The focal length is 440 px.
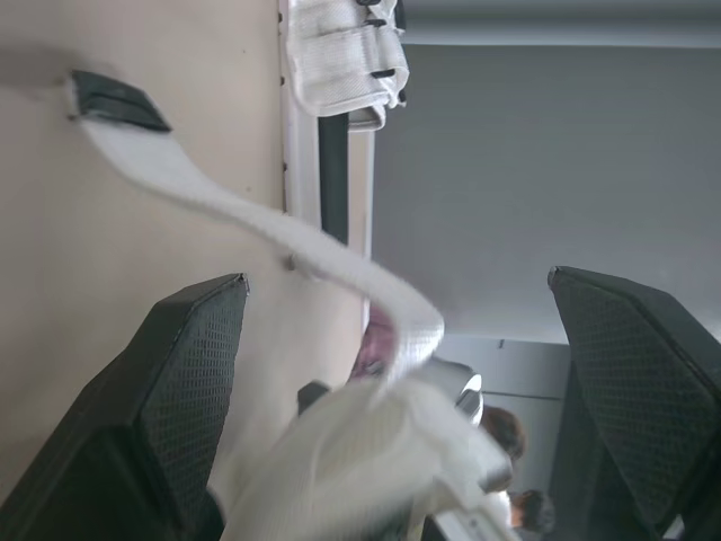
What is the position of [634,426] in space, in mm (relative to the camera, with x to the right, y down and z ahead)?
(44, 26, 71)

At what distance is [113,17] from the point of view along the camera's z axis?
11.8 centimetres

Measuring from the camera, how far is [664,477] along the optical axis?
0.065 meters

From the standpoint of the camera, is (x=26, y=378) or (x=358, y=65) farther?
(x=358, y=65)

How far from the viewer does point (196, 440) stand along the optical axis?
0.240 ft

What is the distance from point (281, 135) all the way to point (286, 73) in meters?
0.036

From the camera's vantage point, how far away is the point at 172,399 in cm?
6.4

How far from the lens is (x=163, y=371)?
6.2cm

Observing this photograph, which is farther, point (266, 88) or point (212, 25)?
point (266, 88)

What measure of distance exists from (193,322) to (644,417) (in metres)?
0.073

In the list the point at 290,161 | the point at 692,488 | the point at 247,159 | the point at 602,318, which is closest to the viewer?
the point at 692,488

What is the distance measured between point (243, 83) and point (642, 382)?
0.200 meters

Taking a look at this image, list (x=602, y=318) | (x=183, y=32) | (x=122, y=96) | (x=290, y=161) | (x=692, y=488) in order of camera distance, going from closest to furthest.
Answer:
(x=692, y=488)
(x=602, y=318)
(x=122, y=96)
(x=183, y=32)
(x=290, y=161)

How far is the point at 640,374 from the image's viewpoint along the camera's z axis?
0.229 feet

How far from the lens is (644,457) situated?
0.227 ft

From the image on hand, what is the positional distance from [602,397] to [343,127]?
0.866ft

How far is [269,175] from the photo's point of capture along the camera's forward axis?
9.78 inches

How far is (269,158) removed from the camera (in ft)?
0.810

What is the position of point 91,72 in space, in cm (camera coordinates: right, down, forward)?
(-6.8, -4.8, 11.0)

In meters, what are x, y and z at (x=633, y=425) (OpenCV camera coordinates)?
(0.044, 0.026, 0.071)

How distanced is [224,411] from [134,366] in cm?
3.2

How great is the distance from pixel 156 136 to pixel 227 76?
0.078 m
